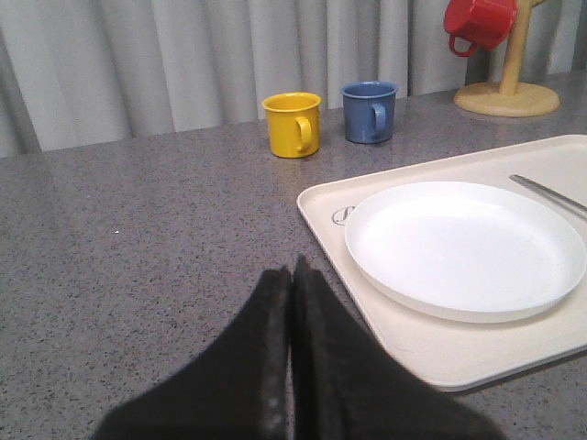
Give me the range from the camera to pixel column 453, row 75. Answer in cm. Just the number.
81.8

distance camera pixel column 523, row 177
Answer in cm. Just the number.
50.5

Relative to pixel column 42, row 285, how far back does pixel column 26, row 190 sit? Answer in cm. Just the number.
17.6

